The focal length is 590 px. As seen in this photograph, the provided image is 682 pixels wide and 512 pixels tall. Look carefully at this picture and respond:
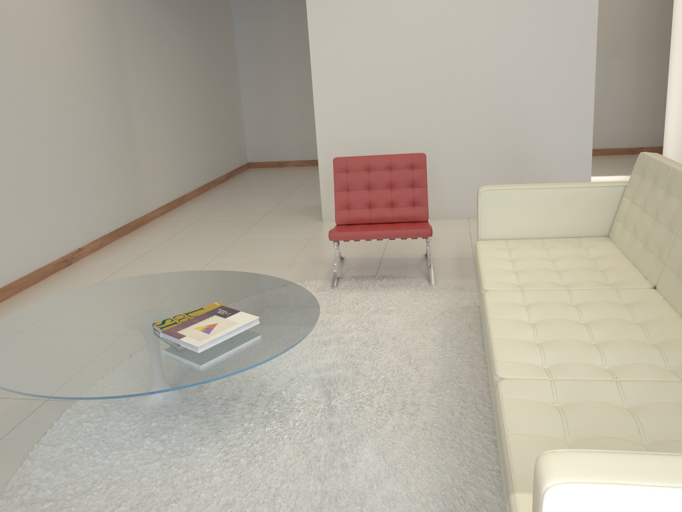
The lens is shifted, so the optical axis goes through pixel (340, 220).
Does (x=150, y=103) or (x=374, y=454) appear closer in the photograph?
(x=374, y=454)

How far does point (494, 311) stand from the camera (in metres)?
2.45

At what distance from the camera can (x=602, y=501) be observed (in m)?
1.01

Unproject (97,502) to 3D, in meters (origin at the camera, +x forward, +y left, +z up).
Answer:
(2.12, 0.88, -1.01)

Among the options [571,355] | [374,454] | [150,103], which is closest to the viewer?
[571,355]

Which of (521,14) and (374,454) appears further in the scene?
(521,14)

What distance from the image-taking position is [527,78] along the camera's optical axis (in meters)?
5.16

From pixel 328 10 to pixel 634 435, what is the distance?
14.9ft

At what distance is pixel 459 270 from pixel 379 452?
2138 millimetres

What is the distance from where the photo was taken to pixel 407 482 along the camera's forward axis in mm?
2114

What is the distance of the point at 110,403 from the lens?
2775 millimetres

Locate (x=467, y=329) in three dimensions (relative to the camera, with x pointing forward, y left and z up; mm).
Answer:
(3274, -705, -598)

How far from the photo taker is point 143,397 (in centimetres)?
278

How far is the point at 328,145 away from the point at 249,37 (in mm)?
4080

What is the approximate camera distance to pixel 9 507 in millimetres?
2122

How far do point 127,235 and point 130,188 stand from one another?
48cm

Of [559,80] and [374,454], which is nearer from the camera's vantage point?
[374,454]

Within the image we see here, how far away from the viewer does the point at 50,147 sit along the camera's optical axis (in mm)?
4770

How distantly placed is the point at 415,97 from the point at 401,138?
392 mm

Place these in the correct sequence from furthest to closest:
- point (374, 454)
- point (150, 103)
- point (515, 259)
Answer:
point (150, 103), point (515, 259), point (374, 454)

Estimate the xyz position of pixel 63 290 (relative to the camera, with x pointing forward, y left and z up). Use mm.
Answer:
(4369, 2055, -512)

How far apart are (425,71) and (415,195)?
1.52 m

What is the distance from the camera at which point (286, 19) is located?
28.7 ft
